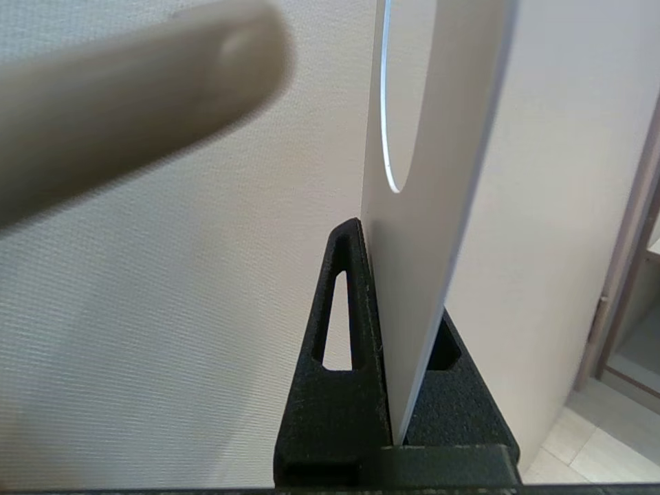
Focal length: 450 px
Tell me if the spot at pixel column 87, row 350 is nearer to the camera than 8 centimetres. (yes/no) no
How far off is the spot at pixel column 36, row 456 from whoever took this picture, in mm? 181 millimetres or so.
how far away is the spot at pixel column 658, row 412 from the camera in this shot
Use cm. The camera is 99.7 centimetres from the spot at pixel column 658, row 412.
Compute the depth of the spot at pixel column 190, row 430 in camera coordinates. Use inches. The depth is 9.2 inches.
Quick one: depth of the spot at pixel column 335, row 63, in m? Estimated at 0.223 metres.
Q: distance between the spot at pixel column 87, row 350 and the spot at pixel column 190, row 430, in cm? Best guess: 8.0 centimetres.
